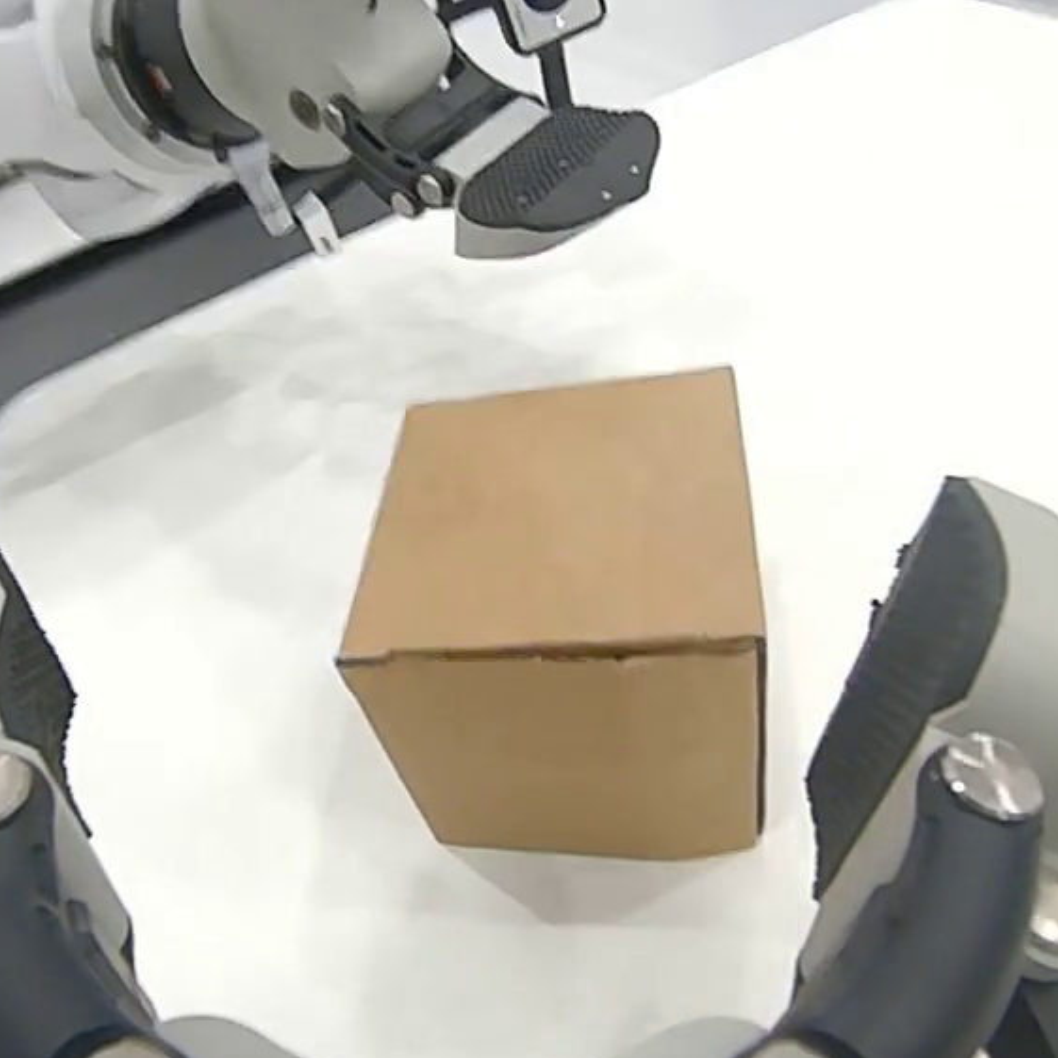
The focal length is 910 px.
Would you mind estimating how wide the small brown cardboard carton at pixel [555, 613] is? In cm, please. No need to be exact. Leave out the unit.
8
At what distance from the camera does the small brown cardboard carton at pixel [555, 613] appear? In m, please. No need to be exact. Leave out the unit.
0.17
